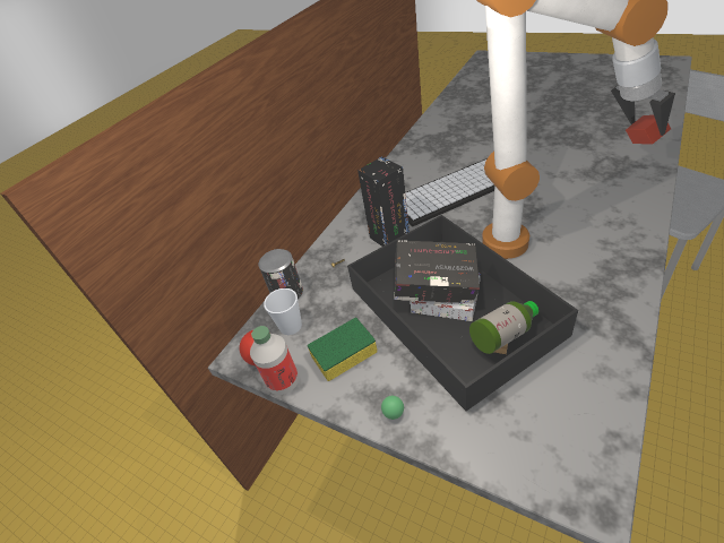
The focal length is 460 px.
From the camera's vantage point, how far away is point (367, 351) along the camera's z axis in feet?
2.92

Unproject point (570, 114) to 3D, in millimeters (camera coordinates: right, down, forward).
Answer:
(660, -495, 1460)

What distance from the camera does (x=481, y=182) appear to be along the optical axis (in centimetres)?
124.3

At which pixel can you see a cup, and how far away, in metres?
[282, 302], 0.983 metres

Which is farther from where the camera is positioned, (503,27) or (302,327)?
(302,327)

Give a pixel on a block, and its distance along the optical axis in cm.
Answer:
[645,130], 92.5 cm

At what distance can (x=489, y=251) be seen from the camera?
3.178 feet

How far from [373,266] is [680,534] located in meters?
1.31

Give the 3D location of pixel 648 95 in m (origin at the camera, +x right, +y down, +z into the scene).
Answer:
(0.536, -0.329, 0.864)

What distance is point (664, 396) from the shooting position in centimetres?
173.2

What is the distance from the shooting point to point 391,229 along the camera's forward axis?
1.09m

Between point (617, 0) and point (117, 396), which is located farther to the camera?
point (117, 396)

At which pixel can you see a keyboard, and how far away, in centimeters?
(447, 192), 123.6 centimeters

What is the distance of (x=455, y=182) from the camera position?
1259 mm

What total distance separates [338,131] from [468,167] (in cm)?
57.9

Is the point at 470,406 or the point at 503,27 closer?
the point at 503,27

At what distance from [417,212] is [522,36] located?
51.8 centimetres

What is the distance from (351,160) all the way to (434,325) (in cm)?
103.7

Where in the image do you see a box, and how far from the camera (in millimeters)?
(384, 200), 1030 millimeters

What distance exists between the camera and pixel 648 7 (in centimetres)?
74.6

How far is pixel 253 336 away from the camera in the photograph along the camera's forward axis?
794 mm
